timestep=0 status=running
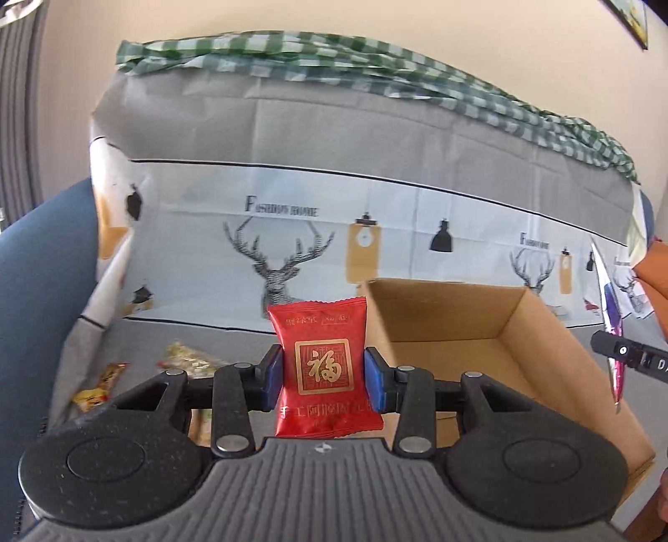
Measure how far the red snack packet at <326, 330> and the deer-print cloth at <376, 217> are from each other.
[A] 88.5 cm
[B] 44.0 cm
[B] 44.0 cm

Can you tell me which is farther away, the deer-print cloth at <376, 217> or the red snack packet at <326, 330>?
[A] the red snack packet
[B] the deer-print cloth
[B] the deer-print cloth

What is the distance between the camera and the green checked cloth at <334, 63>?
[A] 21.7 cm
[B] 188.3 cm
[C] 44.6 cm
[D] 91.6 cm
[C] 44.6 cm

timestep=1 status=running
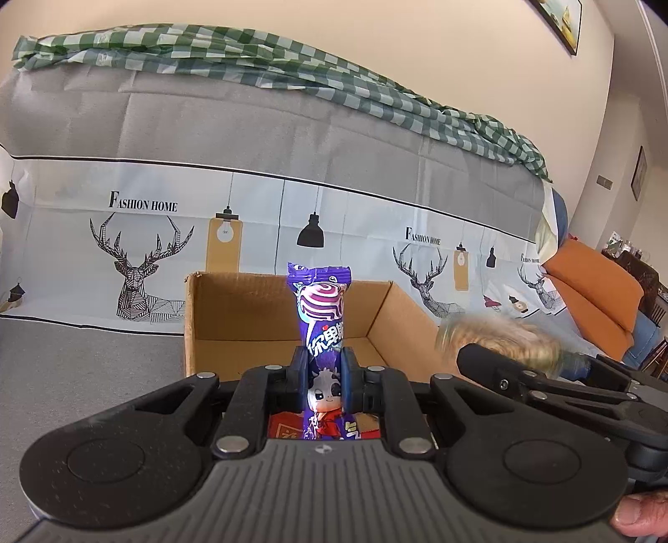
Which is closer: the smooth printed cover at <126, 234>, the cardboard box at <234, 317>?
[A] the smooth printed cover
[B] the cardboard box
[B] the cardboard box

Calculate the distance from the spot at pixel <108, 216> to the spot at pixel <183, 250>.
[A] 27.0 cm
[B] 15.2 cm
[B] 15.2 cm

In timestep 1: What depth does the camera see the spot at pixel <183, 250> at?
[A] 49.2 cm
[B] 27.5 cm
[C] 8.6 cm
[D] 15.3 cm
[A] 49.2 cm

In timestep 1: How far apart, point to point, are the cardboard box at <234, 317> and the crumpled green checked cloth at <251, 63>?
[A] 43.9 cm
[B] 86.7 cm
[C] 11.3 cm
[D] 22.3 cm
[A] 43.9 cm

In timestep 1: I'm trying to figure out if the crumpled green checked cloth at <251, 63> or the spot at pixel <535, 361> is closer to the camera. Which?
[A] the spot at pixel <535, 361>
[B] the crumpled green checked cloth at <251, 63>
[A] the spot at pixel <535, 361>

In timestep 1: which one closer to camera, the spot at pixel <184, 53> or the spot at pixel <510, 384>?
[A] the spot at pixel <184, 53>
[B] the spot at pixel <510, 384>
[B] the spot at pixel <510, 384>

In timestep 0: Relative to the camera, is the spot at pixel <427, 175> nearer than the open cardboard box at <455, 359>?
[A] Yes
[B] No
[B] No

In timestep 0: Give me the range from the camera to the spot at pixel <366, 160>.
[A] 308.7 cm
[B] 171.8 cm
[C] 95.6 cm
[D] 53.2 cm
[D] 53.2 cm

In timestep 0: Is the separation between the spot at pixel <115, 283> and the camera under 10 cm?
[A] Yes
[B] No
[B] No

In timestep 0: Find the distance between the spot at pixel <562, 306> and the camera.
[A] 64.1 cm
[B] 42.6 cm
[A] 64.1 cm

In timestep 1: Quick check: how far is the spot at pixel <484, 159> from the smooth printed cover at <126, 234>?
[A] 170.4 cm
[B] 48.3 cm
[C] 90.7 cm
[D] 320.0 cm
[C] 90.7 cm

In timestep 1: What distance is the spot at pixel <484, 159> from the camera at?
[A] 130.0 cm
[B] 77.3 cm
[B] 77.3 cm

